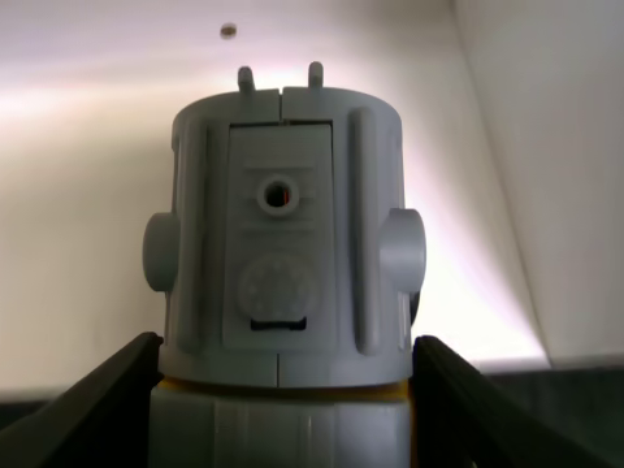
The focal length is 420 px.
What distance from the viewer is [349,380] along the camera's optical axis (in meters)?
0.069

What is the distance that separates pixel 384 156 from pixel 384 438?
0.159 feet

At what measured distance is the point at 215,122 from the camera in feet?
0.259

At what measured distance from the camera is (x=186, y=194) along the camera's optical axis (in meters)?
0.076

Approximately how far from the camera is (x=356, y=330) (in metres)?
0.072

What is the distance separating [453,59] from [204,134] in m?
0.159

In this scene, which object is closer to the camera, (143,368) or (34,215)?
(143,368)

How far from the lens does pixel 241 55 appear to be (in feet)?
0.635

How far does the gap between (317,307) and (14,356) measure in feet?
0.444

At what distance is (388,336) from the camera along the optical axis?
73 millimetres

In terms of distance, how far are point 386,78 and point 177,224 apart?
14.7 centimetres

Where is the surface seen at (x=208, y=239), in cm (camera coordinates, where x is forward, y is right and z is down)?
(7.4, -1.9, 0.1)

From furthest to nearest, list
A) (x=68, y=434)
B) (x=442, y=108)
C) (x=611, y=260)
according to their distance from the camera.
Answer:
(x=442, y=108), (x=611, y=260), (x=68, y=434)

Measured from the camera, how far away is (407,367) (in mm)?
76

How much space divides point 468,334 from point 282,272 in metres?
0.110

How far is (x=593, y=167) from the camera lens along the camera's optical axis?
0.463 feet

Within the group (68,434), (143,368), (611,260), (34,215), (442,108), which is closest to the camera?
(68,434)

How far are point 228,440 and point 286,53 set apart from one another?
0.174 m

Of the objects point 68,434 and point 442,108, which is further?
point 442,108

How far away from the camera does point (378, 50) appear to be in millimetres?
198

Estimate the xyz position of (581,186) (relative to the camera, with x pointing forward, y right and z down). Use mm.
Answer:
(146, 86, -15)

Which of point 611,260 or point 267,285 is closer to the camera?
point 267,285

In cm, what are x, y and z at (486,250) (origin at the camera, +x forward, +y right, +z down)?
(16.9, 6.6, 0.6)
